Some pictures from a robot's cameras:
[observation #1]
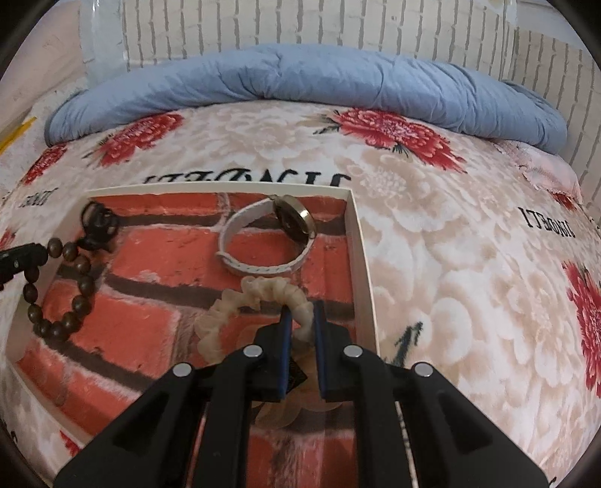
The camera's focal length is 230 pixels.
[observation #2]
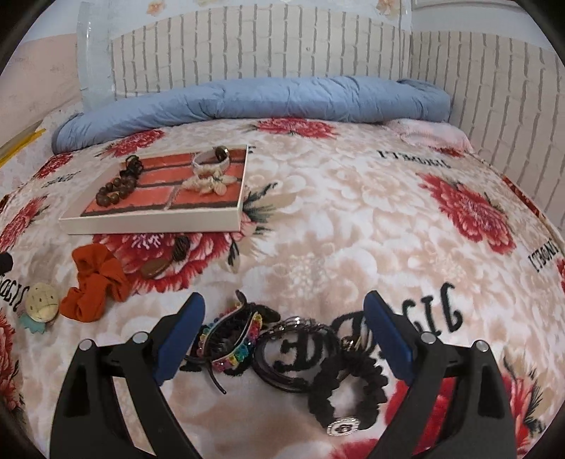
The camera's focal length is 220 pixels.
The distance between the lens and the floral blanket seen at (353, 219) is 285 mm.
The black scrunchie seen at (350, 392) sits 127 mm from the camera.
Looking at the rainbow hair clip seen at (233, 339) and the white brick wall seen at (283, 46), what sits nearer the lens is the rainbow hair clip.
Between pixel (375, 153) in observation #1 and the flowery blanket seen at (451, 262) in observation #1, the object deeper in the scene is pixel (375, 153) in observation #1.
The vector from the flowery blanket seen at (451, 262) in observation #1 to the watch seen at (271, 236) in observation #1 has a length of 169 mm.
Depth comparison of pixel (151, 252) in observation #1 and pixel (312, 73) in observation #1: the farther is pixel (312, 73) in observation #1.
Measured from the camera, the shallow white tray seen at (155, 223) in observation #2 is 244 mm away.
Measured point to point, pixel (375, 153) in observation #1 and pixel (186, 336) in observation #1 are 310 mm apart.
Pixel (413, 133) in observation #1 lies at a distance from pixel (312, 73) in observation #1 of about 262 mm.
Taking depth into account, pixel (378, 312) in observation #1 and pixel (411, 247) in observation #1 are 77 mm apart.
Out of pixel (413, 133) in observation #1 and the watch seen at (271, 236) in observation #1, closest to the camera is the watch seen at (271, 236) in observation #1.
